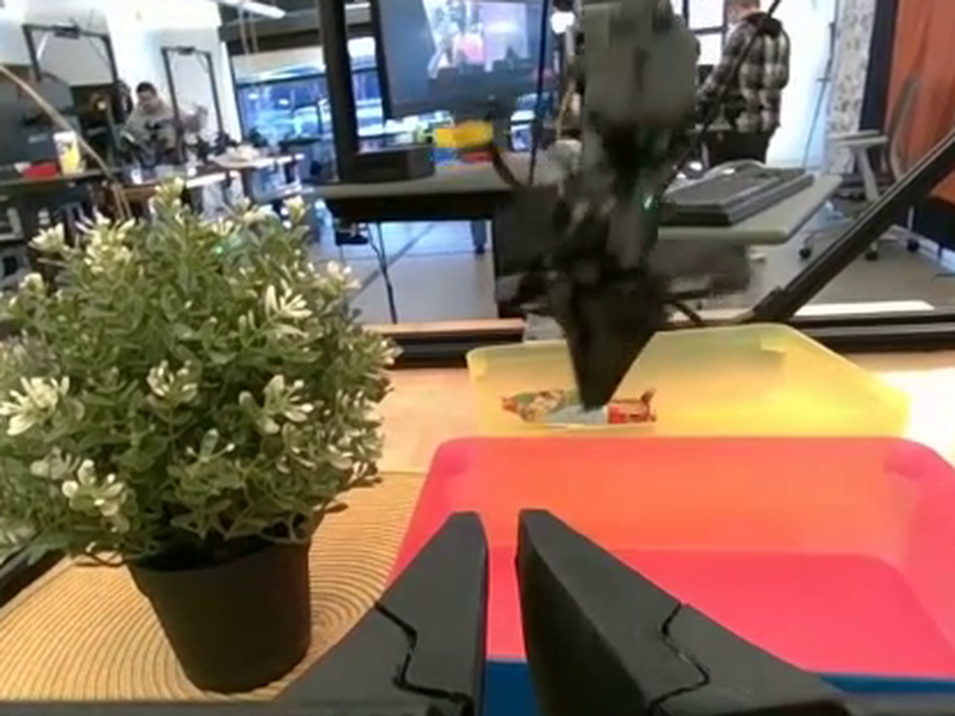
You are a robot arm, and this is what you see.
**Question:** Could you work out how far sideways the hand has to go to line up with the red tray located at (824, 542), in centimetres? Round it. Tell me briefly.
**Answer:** Close to 20 cm to the right.

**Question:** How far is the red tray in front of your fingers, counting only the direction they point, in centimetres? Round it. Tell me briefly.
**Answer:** 25 cm or so.

